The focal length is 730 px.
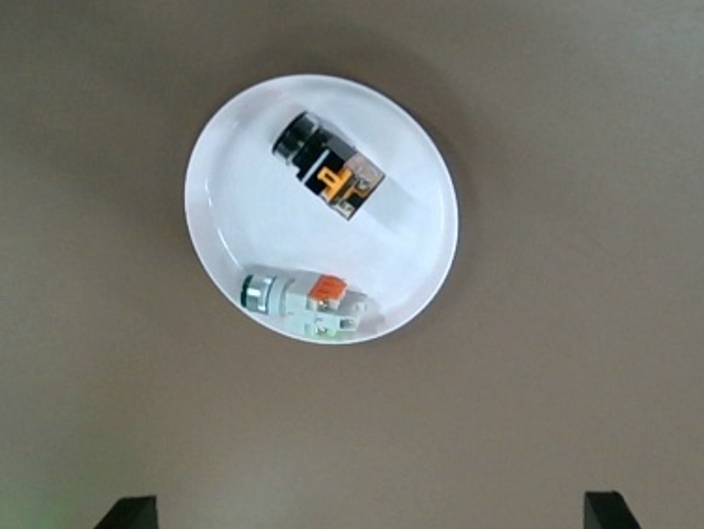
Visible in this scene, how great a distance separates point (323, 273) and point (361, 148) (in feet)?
0.309

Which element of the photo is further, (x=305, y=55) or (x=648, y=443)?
(x=648, y=443)

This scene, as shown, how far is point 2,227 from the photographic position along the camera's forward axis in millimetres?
559

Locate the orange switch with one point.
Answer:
(327, 163)

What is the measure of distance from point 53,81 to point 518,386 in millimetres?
381

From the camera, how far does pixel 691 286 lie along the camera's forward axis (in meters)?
0.446

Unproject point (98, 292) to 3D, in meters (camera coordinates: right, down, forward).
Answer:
(-0.189, 0.021, 0.561)

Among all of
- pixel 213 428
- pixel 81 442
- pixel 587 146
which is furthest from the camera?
pixel 81 442

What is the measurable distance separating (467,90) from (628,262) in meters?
0.151

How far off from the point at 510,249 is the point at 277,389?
0.210 meters

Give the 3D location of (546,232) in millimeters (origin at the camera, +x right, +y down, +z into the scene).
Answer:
(125, -20, 457)

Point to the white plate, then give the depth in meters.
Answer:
[411, 258], 0.485 meters

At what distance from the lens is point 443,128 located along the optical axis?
0.449m

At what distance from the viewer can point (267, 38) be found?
0.456 meters

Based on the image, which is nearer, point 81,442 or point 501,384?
point 501,384

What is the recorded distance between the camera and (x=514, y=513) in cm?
54.5

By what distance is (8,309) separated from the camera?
588mm

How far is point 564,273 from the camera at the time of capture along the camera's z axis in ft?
1.524

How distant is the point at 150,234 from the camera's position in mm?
531
